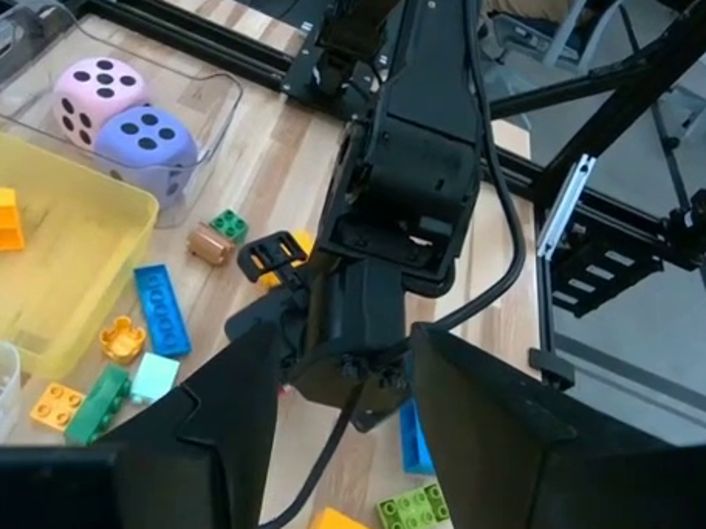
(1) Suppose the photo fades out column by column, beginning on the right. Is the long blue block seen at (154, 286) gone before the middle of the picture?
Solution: No.
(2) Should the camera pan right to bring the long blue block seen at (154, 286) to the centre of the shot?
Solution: No.
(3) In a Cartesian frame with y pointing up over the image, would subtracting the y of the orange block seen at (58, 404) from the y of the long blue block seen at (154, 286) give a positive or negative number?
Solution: Positive.
